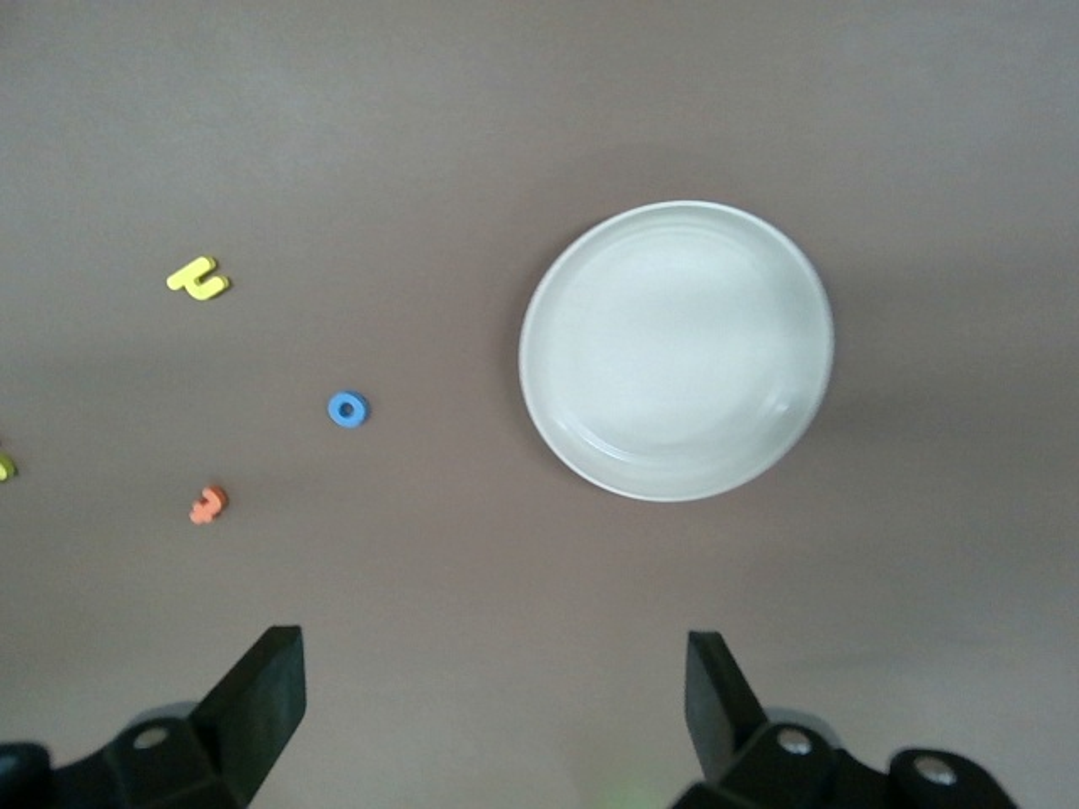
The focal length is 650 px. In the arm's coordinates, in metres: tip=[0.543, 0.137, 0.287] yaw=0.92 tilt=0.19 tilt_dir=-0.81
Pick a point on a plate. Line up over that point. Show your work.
Plate: at (676, 332)
Going straight down, the gripper lands at: (534, 371)
Offset right in the picture ≈ 0.093 m
Offset up in the picture ≈ 0.022 m
Picture right, in the arm's axes = (cos(yaw), sin(yaw)) = (cos(0.92), sin(0.92)) = (0.606, 0.796)
Picture up, in the arm's axes = (-sin(yaw), cos(yaw)) = (-0.796, 0.606)
Move = offset right · picture right + offset up · picture up = 0.093 · (0.606, 0.796) + 0.022 · (-0.796, 0.606) = (0.039, 0.087) m
Target = tip + move = (0.543, 0.137) + (0.039, 0.087) = (0.582, 0.224) m
Length of the move = √(0.039² + 0.087²) = 0.095 m
Lined up to begin with (within 0.02 m)? 0.095 ≥ 0.02, so no
